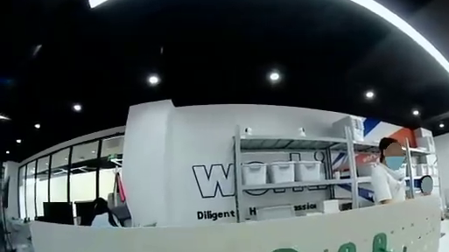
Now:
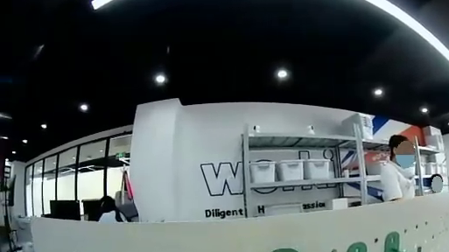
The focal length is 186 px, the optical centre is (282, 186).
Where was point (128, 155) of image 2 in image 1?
[120, 156]
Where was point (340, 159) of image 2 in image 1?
[331, 161]
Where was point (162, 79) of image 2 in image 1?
[155, 80]
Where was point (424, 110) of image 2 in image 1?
[416, 112]
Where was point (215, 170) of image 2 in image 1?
[207, 172]
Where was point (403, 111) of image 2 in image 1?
[394, 113]
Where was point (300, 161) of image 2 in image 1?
[291, 163]
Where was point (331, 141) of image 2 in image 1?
[322, 143]
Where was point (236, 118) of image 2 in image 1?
[228, 120]
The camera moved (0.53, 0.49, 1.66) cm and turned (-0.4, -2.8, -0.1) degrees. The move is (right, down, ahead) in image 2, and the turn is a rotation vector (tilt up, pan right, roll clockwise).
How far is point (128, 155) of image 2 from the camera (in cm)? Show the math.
Match in image 1: (120, 156)
Lens distortion: too large to triangulate
Depth by eye ≈ 239.8 cm
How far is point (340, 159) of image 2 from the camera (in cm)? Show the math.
Match in image 1: (331, 161)
Lens distortion: small
Corrected for the turn = (331, 161) rotated by (0.4, 2.8, 0.1) degrees = (341, 159)
Shift in x = 341 - 340 = 1 px, too small to triangulate
Depth by eye ≈ 287.2 cm
